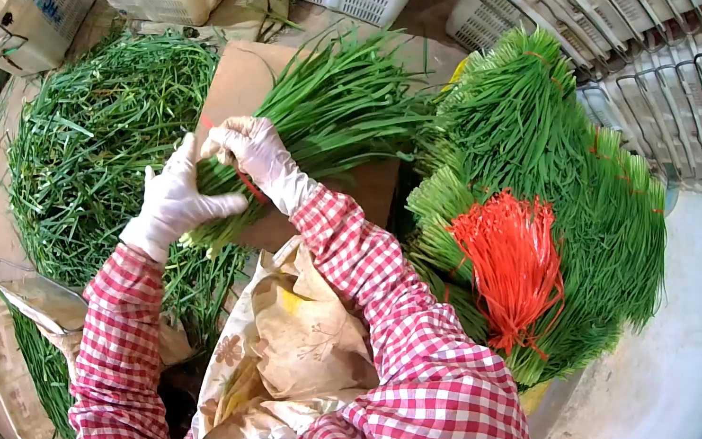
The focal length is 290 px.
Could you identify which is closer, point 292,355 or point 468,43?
point 292,355

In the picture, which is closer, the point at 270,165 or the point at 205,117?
the point at 270,165

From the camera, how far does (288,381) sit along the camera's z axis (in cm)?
27.2

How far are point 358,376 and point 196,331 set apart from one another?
554mm

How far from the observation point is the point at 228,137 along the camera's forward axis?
0.282 metres

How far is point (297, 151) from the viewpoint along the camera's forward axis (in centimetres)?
38.1

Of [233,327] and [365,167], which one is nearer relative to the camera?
[233,327]

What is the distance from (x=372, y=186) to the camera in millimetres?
594

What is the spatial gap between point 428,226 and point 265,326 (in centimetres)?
35.5

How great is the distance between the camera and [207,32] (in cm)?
68.0

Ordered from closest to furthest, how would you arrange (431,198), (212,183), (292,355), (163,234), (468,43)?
1. (163,234)
2. (292,355)
3. (212,183)
4. (431,198)
5. (468,43)

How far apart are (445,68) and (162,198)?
91.2 cm

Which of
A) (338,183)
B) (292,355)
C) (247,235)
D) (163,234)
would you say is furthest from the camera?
(338,183)

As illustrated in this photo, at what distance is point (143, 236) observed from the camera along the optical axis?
0.233 meters

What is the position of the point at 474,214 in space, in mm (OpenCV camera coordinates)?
(245, -9, 537)

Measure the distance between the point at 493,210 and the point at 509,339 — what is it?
0.317 meters

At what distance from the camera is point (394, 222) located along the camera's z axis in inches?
26.27

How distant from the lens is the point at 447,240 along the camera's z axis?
21.46 inches

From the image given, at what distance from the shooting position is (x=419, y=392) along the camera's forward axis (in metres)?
0.180

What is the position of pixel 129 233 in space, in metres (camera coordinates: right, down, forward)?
(-0.226, 0.017, 0.234)

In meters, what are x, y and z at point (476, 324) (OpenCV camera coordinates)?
(0.283, 0.234, 0.577)

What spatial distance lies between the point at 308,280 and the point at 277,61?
0.380 meters

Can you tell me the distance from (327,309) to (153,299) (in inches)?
7.32
